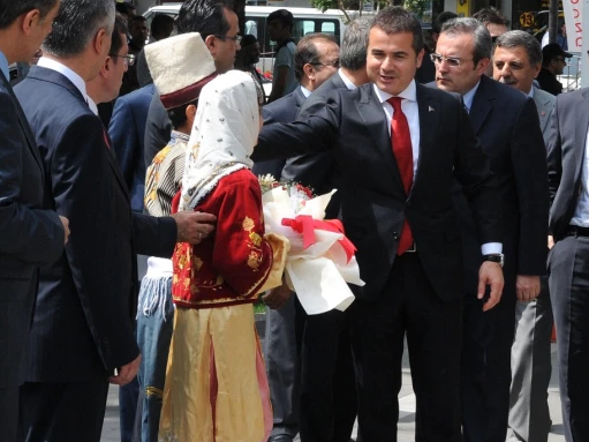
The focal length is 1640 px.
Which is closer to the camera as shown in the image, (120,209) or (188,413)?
(120,209)

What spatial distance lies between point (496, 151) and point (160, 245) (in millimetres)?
2627

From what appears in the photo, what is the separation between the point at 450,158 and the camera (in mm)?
6733

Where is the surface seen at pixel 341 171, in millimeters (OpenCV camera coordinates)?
(194, -203, 6739)

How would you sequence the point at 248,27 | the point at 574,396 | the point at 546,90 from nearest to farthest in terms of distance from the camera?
the point at 574,396 < the point at 546,90 < the point at 248,27

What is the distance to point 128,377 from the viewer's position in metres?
5.09

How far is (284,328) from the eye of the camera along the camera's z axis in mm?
8548

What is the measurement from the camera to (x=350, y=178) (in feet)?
22.0

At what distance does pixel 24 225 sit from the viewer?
4.44m

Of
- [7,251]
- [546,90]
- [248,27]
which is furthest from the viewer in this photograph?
[248,27]

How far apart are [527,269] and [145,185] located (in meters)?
1.99

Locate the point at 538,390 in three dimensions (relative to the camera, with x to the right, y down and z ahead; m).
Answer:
(1.22, 0.85, 8.19)

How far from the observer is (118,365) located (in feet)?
16.5

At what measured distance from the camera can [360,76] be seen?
7123 millimetres

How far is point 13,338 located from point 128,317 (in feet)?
1.88

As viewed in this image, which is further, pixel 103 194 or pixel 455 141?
pixel 455 141

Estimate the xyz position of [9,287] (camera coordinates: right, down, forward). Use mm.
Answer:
(-799, 187, 4580)

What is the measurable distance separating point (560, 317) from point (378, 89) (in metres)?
1.78

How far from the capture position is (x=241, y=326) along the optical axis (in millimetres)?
6074

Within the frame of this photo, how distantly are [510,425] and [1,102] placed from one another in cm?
460

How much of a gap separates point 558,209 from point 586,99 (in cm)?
55

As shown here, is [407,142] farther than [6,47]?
Yes

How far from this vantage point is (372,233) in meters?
6.61
